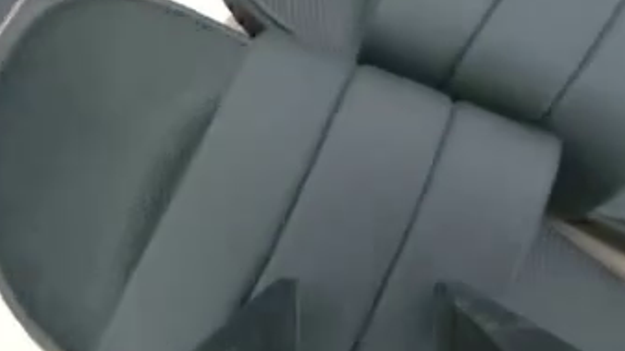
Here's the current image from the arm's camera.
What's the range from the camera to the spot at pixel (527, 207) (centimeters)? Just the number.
12.6

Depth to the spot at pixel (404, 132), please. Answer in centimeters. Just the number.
12.9

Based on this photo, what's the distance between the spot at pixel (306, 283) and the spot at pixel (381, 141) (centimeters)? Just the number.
3.4

